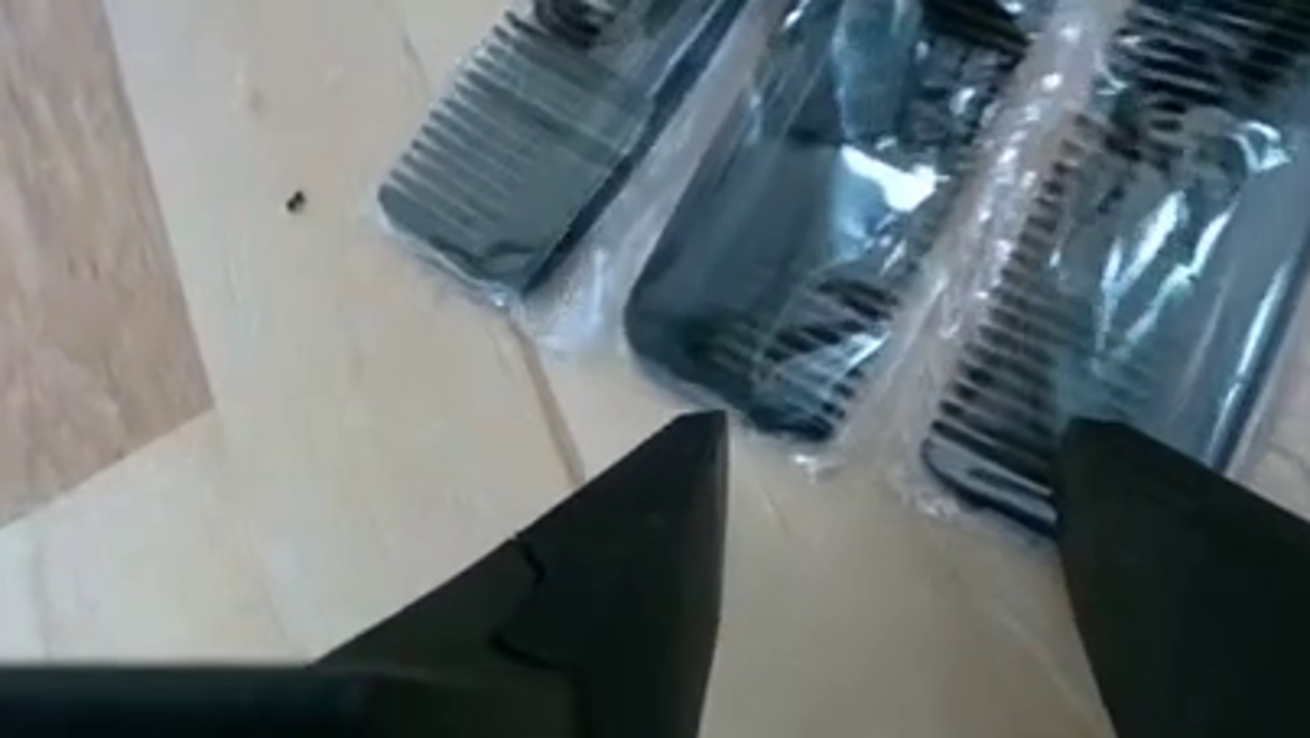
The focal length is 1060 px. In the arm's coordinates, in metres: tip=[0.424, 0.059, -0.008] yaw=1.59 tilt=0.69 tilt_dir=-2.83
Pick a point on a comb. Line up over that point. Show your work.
Comb: pixel (557, 105)
Where the gripper would land: (909, 460)
Offset right in the image ≈ -0.044 m
Offset up in the image ≈ 0.047 m
Image right, in the arm's axes = (cos(yaw), sin(yaw)) = (cos(1.59), sin(1.59)) = (-0.019, 1.000)
Image up, in the arm's axes = (-sin(yaw), cos(yaw)) = (-1.000, -0.019)
Move = offset right * image right + offset up * image up = -0.044 * (-0.019, 1.000) + 0.047 * (-1.000, -0.019) = (-0.046, -0.045) m
Target = tip + move = (0.424, 0.059) + (-0.046, -0.045) = (0.378, 0.014) m
Length of the move = sqrt((-0.046)^2 + (-0.045)^2) = 0.064 m
Lined up already (within 0.02 m)? 0.064 >= 0.02, so no
